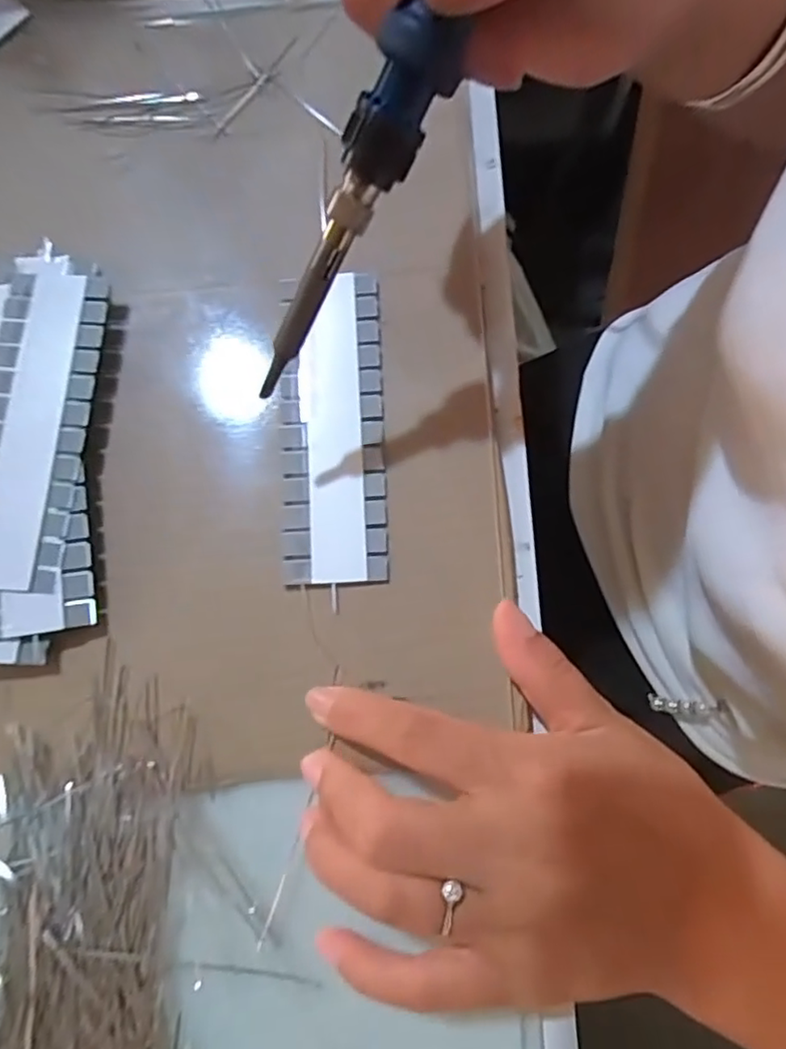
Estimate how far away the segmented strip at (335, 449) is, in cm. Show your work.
Edge pixels: (342, 273), (346, 586)
Real span ≈ 12.2 cm
Apparent span = sqrt((346 - 342)^2 + (586 - 273)^2) = 313 px
Focal length ≈ 610 px
Distance from the camera = focal length * real span / apparent span = 610 * 12.2 / 313 = 23.8 cm
